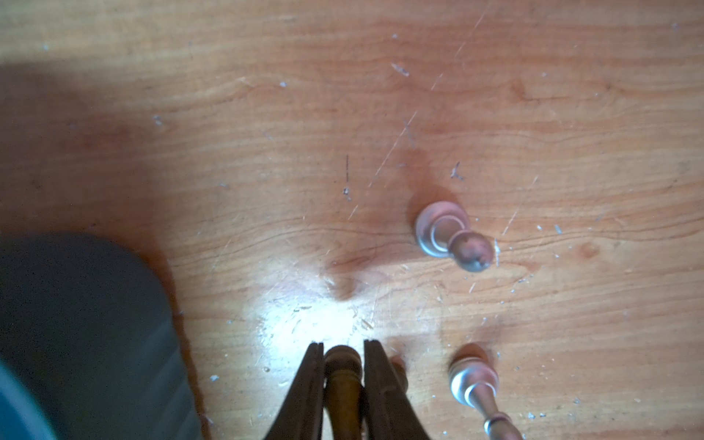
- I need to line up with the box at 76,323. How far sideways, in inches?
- About 3.4 inches to the left.
